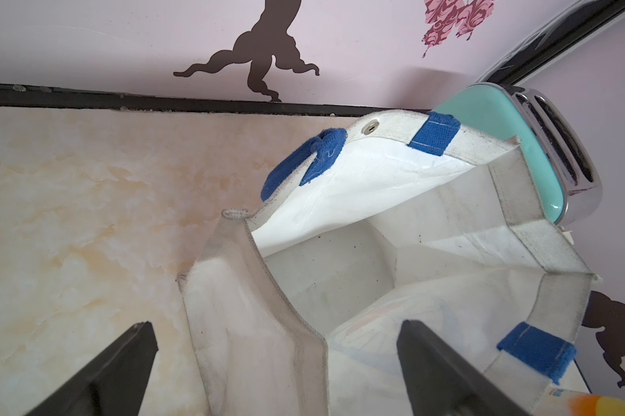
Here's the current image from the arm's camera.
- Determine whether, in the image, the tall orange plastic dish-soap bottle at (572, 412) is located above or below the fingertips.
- below
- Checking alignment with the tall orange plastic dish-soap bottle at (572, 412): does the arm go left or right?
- right
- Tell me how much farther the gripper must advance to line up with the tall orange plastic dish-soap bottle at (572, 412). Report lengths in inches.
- 2.7 in
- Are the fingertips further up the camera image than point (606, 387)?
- yes
